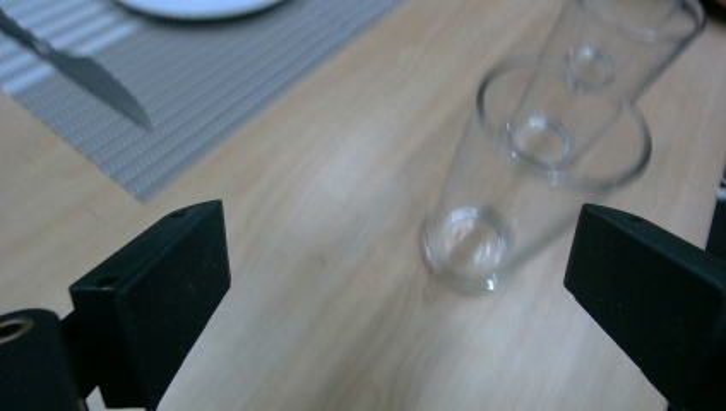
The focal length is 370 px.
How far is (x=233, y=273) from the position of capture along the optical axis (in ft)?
0.69

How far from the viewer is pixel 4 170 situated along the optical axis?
237 mm

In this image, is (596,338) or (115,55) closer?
(596,338)

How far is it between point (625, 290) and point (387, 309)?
14.0 centimetres

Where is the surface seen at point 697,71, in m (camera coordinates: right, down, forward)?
(0.305, -0.123, 0.337)

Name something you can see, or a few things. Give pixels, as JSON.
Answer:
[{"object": "glass", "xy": [480, 232]}]

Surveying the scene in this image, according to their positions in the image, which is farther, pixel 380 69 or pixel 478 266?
pixel 380 69

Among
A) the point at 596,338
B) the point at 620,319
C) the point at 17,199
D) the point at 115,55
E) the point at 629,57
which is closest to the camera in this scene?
the point at 620,319

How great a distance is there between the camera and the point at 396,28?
1.124 ft

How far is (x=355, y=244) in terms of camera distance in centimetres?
22.5

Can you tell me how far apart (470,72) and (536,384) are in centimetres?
24.1

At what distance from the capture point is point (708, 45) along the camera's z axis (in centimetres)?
35.9

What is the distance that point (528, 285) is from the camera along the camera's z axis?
0.22 meters

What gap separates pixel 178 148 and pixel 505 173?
0.21 meters

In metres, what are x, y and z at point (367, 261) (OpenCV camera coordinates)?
(0.002, 0.033, 0.220)

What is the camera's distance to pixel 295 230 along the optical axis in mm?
227

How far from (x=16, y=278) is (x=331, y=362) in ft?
0.58

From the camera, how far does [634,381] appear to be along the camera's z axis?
0.19 m
